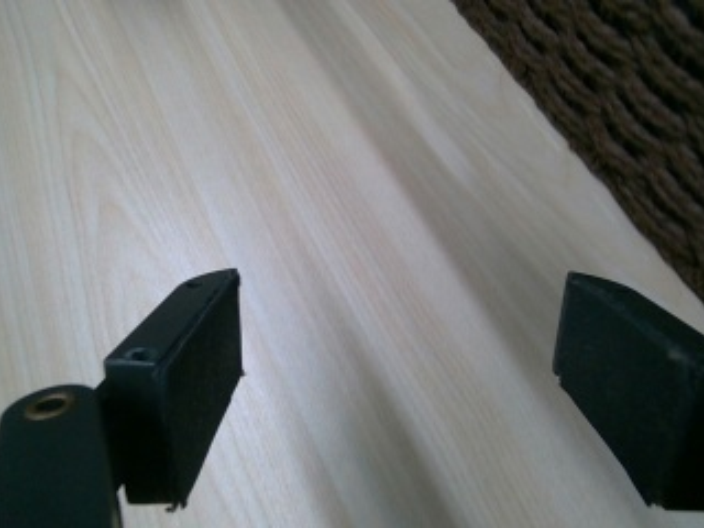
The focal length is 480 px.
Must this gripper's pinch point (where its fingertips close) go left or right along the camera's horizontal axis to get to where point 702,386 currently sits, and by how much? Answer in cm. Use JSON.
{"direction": "right", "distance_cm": 3.9}

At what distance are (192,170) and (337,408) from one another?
115 millimetres

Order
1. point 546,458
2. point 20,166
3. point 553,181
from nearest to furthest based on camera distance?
1. point 546,458
2. point 553,181
3. point 20,166

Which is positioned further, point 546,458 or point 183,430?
point 546,458

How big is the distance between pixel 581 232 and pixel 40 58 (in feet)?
0.855

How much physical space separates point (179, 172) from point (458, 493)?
6.31 inches

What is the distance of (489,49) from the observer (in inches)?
8.27

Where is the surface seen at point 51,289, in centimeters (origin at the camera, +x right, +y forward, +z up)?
(-11.6, 18.4, -1.0)

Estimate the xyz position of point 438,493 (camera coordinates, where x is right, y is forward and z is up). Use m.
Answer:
(0.026, 0.145, -0.070)

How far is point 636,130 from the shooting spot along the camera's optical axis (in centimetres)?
15.1

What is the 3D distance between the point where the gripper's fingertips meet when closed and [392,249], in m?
0.067

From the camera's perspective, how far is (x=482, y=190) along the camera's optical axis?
0.184m

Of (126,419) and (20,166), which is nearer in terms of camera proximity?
(126,419)

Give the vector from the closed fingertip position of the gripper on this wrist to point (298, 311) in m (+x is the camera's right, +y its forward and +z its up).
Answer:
(-0.028, 0.059, -0.008)

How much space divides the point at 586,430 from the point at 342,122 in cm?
14.6

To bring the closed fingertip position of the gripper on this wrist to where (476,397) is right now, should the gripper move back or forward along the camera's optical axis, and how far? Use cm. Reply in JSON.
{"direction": "forward", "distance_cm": 4.2}

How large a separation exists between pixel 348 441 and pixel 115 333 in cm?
9.4

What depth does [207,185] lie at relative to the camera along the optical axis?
0.196 meters

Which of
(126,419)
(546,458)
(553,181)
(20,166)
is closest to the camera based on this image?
(126,419)

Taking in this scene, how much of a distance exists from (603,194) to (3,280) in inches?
9.25

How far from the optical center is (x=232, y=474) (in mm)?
152

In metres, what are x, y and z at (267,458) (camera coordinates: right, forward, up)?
(-0.027, 0.153, -0.063)

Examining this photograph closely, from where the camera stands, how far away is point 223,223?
7.41 inches

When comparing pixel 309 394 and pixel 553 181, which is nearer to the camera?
pixel 309 394

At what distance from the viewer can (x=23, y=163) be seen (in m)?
0.209

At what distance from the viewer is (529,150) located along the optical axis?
18.9 centimetres

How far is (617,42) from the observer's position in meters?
0.144
